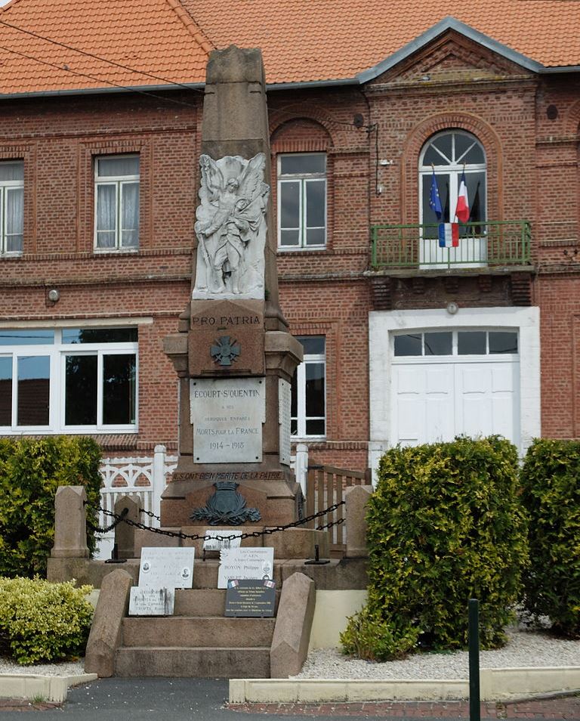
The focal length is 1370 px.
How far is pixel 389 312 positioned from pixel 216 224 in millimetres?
10577

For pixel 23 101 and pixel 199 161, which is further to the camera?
pixel 23 101

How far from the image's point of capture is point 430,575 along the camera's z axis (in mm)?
12836

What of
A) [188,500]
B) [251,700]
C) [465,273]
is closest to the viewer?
[251,700]

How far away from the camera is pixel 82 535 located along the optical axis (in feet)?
46.7

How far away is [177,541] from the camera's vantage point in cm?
1402

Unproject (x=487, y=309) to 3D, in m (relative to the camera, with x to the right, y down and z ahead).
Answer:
(3.60, -0.93, 25.03)

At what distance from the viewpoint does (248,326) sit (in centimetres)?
1473

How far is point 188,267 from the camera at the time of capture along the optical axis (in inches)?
1029

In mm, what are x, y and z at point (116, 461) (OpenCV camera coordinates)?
(-2427, 1412, 19219)

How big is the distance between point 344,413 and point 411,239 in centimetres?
346

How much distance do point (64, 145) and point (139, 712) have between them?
17.9 metres

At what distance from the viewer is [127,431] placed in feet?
86.0

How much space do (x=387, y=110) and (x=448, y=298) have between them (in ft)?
12.5

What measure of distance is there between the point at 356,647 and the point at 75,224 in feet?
51.9

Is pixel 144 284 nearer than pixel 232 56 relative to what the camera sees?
No

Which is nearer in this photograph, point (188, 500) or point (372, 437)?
point (188, 500)

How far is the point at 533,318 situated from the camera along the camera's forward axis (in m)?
25.0

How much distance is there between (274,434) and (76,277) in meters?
12.9

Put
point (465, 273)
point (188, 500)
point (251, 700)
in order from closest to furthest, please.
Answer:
point (251, 700)
point (188, 500)
point (465, 273)

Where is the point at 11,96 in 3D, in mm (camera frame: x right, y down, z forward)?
(-5431, -5151, 26781)

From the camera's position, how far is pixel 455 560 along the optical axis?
1288 cm

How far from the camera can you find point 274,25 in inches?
1123
